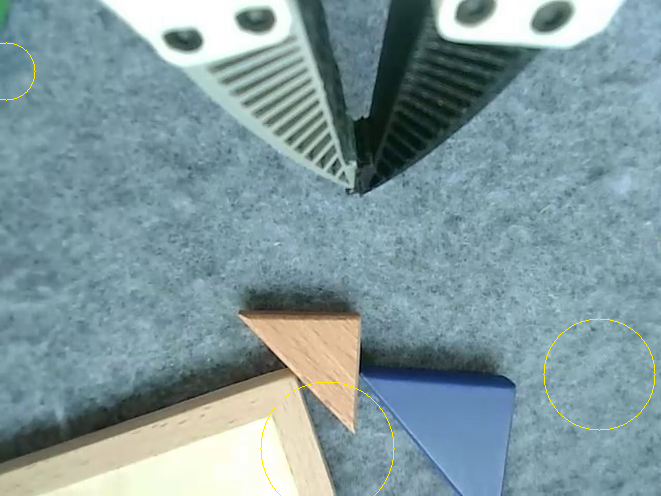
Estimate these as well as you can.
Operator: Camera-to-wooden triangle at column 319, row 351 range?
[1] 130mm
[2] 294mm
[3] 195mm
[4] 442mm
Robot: [1] 130mm
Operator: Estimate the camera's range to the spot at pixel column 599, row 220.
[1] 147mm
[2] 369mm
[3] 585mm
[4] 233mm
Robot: [1] 147mm
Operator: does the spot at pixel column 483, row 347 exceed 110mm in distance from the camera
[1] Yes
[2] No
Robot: [1] Yes
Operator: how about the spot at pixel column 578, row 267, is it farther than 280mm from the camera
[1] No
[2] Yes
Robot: [1] No
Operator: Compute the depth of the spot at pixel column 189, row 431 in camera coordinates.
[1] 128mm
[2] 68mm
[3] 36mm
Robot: [1] 128mm
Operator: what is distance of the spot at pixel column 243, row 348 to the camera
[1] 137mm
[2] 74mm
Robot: [1] 137mm
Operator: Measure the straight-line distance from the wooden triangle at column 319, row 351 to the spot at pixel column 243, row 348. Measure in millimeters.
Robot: 23mm
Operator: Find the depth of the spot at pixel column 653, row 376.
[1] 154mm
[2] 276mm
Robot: [1] 154mm
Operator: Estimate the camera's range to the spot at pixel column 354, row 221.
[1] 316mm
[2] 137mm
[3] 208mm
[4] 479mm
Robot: [2] 137mm
